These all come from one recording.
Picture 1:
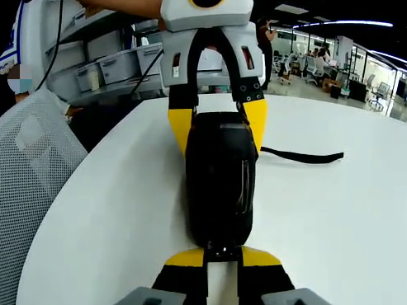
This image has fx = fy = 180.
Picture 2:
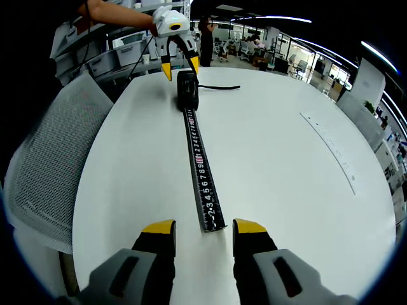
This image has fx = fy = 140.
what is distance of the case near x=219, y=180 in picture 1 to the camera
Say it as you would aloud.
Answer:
Ten centimetres
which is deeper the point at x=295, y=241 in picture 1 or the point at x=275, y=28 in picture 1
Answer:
The point at x=275, y=28 in picture 1
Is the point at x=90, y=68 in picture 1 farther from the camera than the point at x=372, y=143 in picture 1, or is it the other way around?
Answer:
The point at x=90, y=68 in picture 1
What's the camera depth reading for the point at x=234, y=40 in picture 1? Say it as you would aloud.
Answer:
Thirteen centimetres
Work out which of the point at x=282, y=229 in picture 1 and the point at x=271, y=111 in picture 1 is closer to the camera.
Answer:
The point at x=282, y=229 in picture 1
